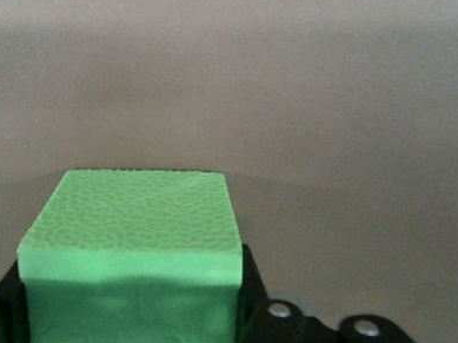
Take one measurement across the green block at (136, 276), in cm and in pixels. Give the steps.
Real size ≈ 6.1 cm
Endpoints: (20, 276), (240, 276)
Size in the image = 240 − 20 = 220 px
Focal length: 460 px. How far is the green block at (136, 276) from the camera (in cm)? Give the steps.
Depth = focal length × real size / size in the image = 460 × 6.1 / 220 = 12.8 cm
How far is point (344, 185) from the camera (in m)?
0.175
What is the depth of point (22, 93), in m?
0.168
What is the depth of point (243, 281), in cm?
13.3
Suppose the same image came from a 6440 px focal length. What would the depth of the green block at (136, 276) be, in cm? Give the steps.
Depth = focal length × real size / size in the image = 6440 × 6.1 / 220 = 178.6 cm
